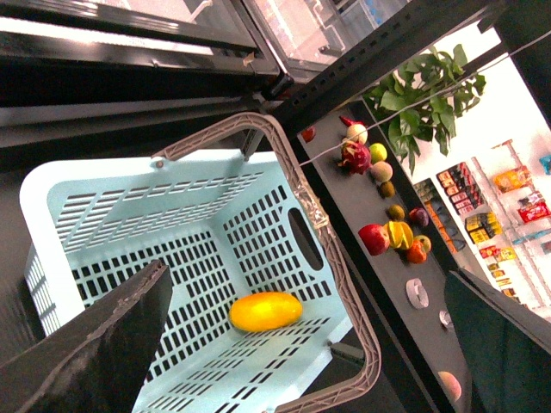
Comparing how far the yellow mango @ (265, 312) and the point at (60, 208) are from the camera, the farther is the yellow mango @ (265, 312).
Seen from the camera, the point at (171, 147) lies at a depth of 35.7 centimeters.
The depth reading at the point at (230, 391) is 38.6 centimeters.
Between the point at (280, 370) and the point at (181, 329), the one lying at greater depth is the point at (181, 329).
